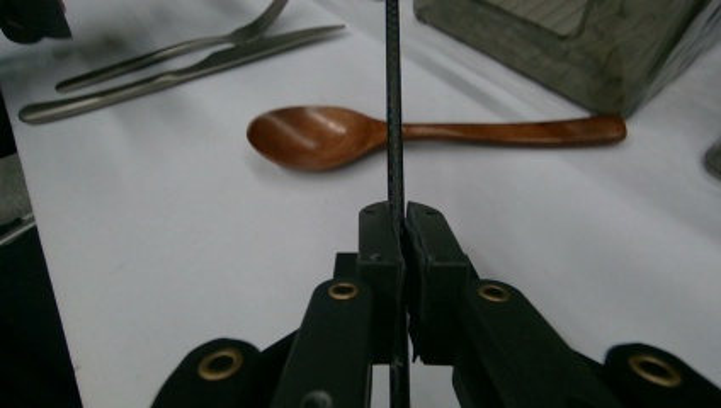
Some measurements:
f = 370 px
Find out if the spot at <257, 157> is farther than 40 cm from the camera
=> Nope.
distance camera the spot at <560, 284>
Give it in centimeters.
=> 14.3 cm.
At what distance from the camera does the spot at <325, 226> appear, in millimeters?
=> 175 mm.
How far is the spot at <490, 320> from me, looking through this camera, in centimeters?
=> 6.1 cm.
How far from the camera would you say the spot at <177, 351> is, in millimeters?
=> 155 mm.
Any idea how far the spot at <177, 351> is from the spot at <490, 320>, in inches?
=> 5.6 in.
